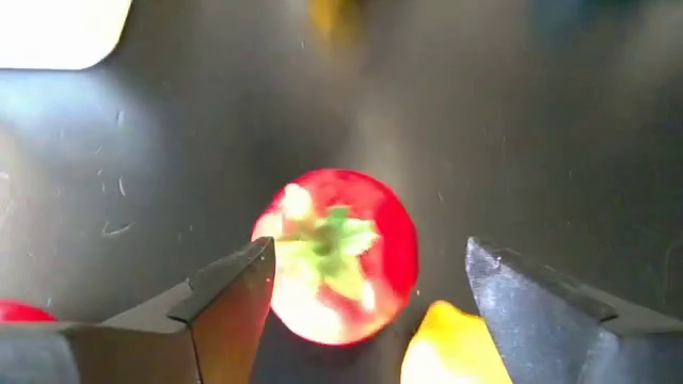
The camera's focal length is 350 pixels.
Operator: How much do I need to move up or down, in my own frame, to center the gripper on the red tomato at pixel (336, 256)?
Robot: down by 0.3 centimeters
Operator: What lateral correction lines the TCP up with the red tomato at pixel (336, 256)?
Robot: left by 1.2 centimeters
